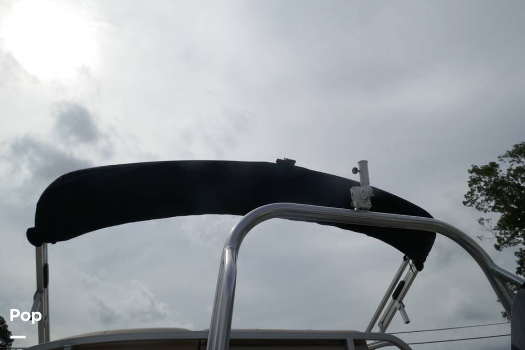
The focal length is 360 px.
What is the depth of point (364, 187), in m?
1.216
